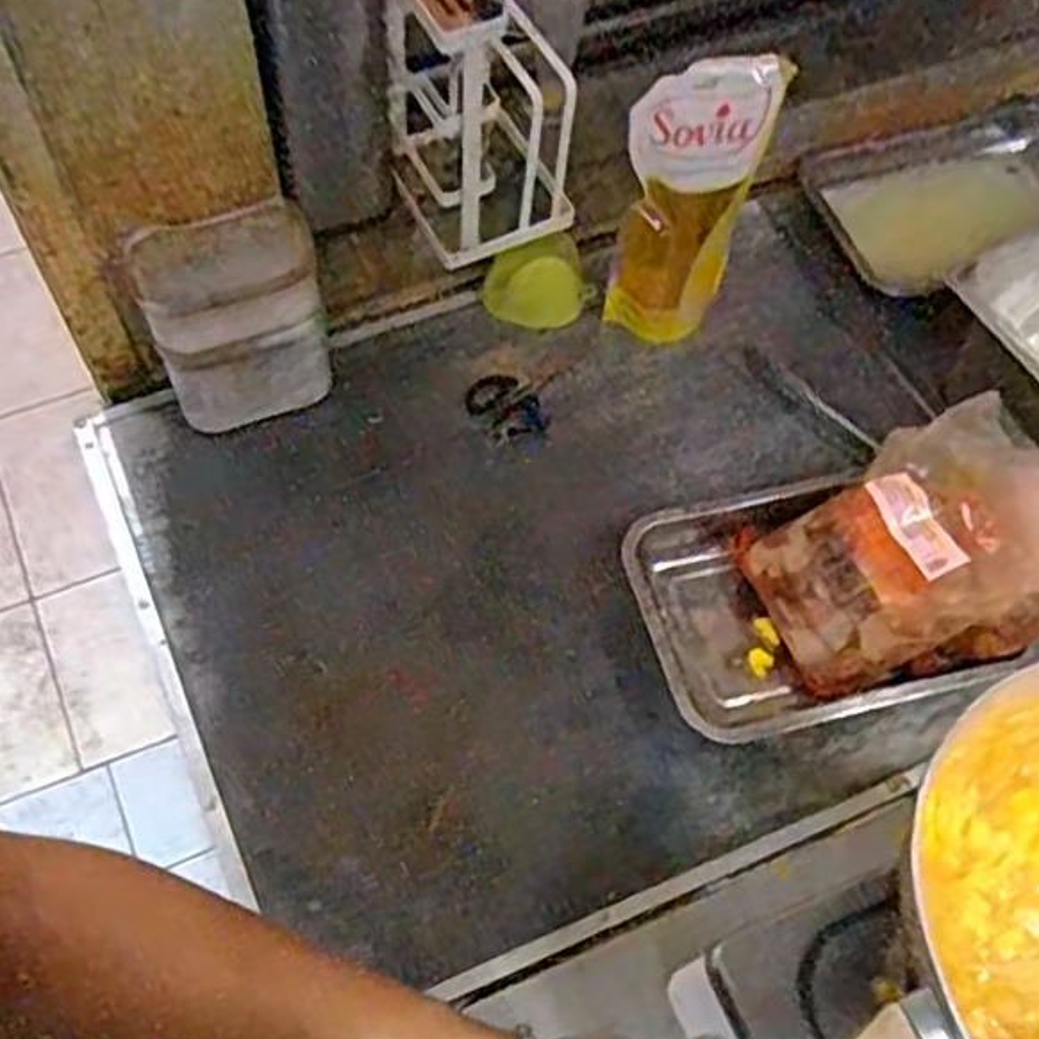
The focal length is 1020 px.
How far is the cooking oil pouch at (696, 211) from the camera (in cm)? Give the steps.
Opposite edges: (738, 55), (638, 341)
Physical size ≈ 26.1 cm
Apparent size = sqrt((738 - 638)^2 + (341 - 55)^2) = 303 px
Depth = focal length * physical size / apparent size = 1020 * 26.1 / 303 = 87.9 cm
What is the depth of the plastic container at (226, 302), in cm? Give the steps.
Opposite edges: (207, 218), (270, 419)
Physical size ≈ 17.7 cm
Apparent size = sqrt((270 - 207)^2 + (419 - 218)^2) = 211 px
Depth = focal length * physical size / apparent size = 1020 * 17.7 / 211 = 85.6 cm
